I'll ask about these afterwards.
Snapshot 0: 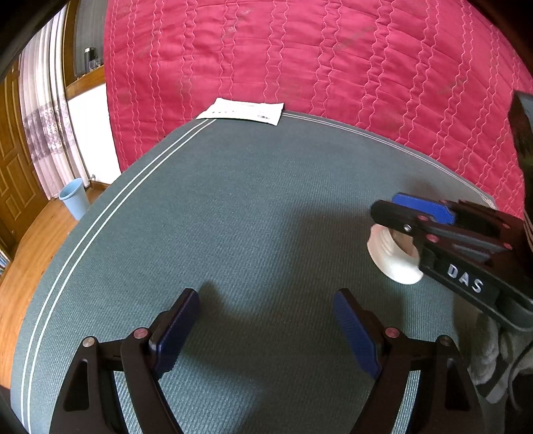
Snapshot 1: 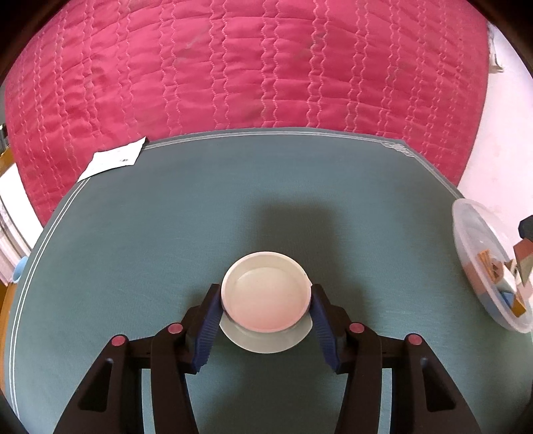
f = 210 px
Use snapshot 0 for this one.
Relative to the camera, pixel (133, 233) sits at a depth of 147 millimetres.
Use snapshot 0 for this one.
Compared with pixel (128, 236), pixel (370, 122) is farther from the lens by 198 millimetres.
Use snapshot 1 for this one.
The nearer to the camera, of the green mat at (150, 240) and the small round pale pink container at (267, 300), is the small round pale pink container.
